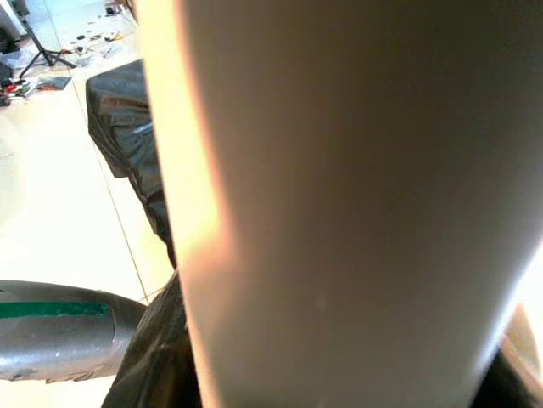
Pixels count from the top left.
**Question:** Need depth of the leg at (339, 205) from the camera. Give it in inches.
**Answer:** Approximately 1.9 inches.

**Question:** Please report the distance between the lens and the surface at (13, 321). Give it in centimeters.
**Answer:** The camera is 25.7 centimeters from the surface at (13, 321).

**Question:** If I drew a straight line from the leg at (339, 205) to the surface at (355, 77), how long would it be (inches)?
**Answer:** About 0.7 inches apart.

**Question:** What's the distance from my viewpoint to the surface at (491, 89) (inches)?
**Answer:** It's roughly 1.7 inches from the lens.

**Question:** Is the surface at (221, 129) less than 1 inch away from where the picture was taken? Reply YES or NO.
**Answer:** NO

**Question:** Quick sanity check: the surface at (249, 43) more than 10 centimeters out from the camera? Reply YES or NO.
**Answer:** NO

